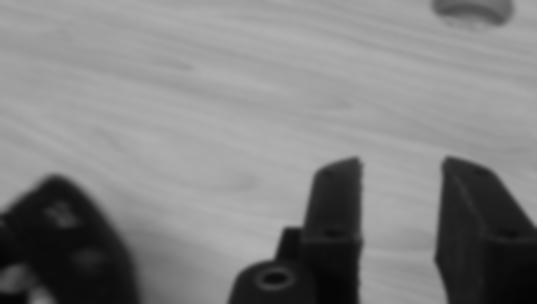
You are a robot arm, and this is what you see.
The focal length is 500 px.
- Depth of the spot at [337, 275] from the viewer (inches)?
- 3.0 inches
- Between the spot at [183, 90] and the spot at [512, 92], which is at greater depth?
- the spot at [183, 90]
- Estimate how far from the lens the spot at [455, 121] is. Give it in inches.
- 9.6 inches
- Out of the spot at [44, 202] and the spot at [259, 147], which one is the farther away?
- the spot at [259, 147]
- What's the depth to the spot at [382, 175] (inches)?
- 9.2 inches
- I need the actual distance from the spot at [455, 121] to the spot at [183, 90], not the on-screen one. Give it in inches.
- 6.0 inches
